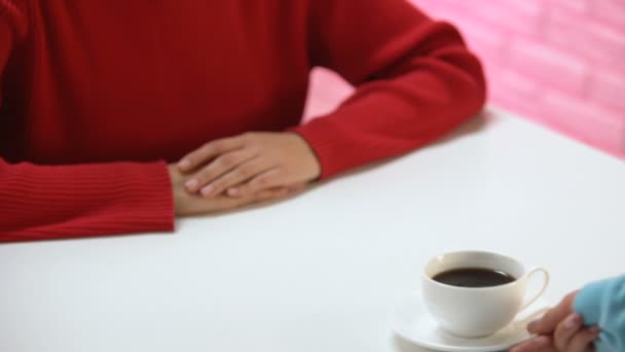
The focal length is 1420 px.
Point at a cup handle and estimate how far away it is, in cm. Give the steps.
Position in the image: (542, 288)
Edges: (522, 310), (543, 269)
Size in the image = sqrt((543 - 522)**2 + (310 - 269)**2) = 46 px
Actual size ~ 4.1 cm
Distance from the camera = focal length * actual size / size in the image = 1420 * 4.1 / 46 = 126.6 cm
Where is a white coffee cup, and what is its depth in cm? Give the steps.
Position in the image: (477, 300)
Edges: (424, 297), (546, 287)
Size in the image = sqrt((546 - 424)**2 + (297 - 287)**2) = 122 px
Actual size ~ 10.6 cm
Distance from the camera = focal length * actual size / size in the image = 1420 * 10.6 / 122 = 123.4 cm
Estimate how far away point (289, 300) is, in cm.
133.0
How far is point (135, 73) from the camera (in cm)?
166.4
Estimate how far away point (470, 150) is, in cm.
169.2
